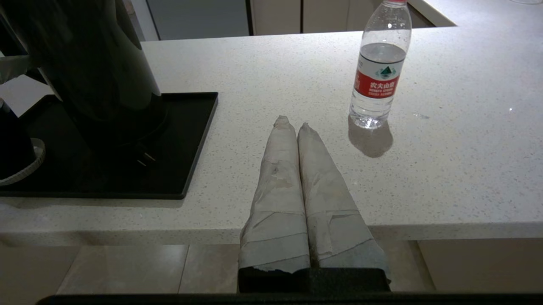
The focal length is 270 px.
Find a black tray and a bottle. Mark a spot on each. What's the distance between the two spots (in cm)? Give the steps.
Black tray: pixel (72, 175), depth: about 39.6 cm
Bottle: pixel (387, 31), depth: about 33.6 cm
Gap in the image plane: about 47.3 cm
Depth gap = 39.6 - 33.6 = 6.0 cm
Straight-line distance = sqrt(gap in the image plane^2 + depth gap^2) = sqrt(47.3^2 + 6.0^2) = 47.7 cm
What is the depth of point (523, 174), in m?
0.357
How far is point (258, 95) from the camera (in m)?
0.516
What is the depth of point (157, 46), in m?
0.699
